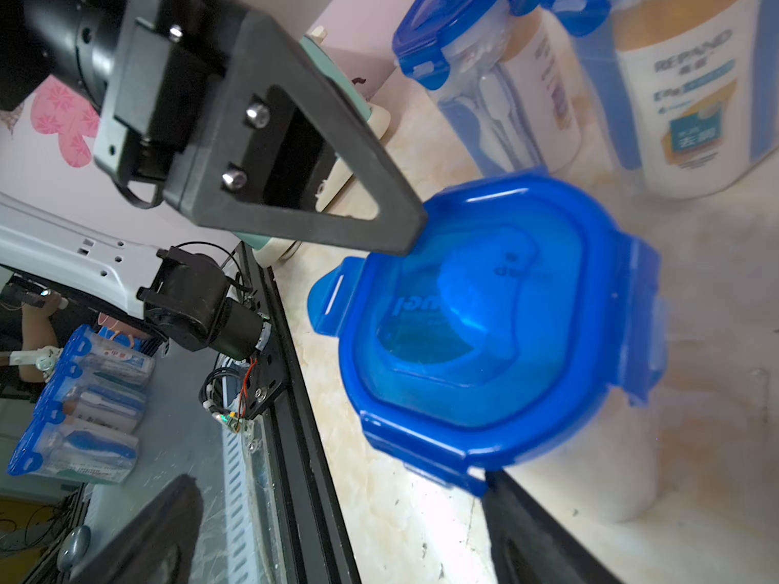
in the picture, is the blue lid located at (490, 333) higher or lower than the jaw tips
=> higher
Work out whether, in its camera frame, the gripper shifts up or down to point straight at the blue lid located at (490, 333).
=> up
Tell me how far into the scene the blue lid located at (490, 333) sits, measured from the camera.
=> 4in
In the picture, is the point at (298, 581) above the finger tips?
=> no
